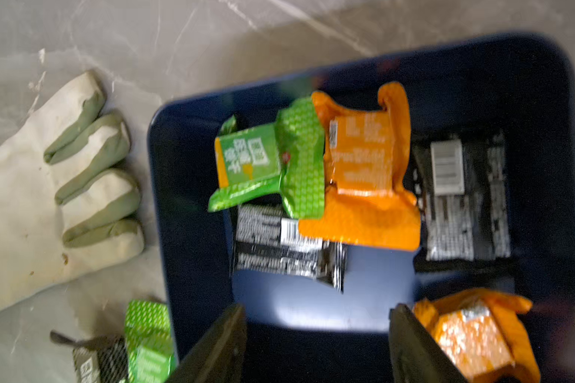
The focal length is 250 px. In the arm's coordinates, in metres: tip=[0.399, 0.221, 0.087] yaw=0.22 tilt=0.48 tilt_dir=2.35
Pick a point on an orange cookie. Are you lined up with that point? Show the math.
Orange cookie: pixel (478, 336)
Where the gripper would land: (338, 252)
Gap right in the image ~ 0.076 m
Gap up in the image ~ -0.030 m
Image right, in the arm's axes = (cos(yaw), sin(yaw)) = (cos(0.22), sin(0.22)) = (0.976, 0.218)
Image up, in the arm's axes = (-sin(yaw), cos(yaw)) = (-0.218, 0.976)
Move = gap right * image right + gap up * image up = 0.076 * (0.976, 0.218) + (-0.030) * (-0.218, 0.976) = (0.081, -0.013) m
New position = tip + move = (0.399, 0.221) + (0.081, -0.013) = (0.480, 0.208) m
Distance to move = sqrt(0.081**2 + (-0.013)**2) = 0.082 m
Lined up (within 0.02 m)? 0.082 >= 0.02, so no
